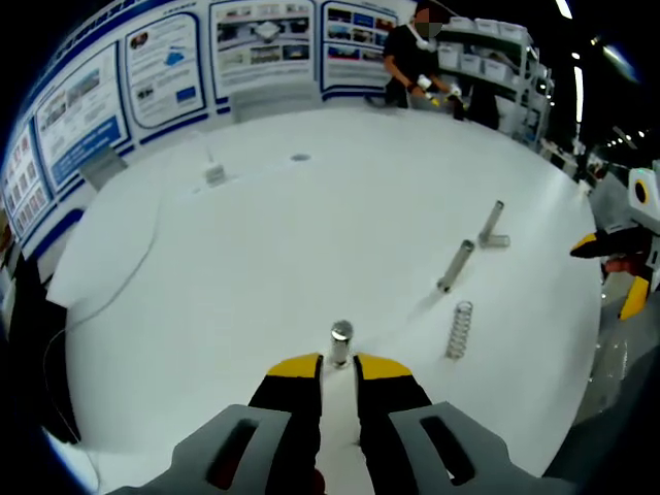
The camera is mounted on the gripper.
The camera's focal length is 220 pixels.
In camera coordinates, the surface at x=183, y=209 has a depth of two hundred eighty-eight millimetres.
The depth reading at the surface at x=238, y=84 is one thousand three hundred fifty-two millimetres.
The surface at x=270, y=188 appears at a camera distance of three hundred twenty-one millimetres.
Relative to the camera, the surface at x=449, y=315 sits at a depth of one hundred seventy-two millimetres.
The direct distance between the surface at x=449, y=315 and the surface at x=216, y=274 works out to two hundred thirty millimetres.
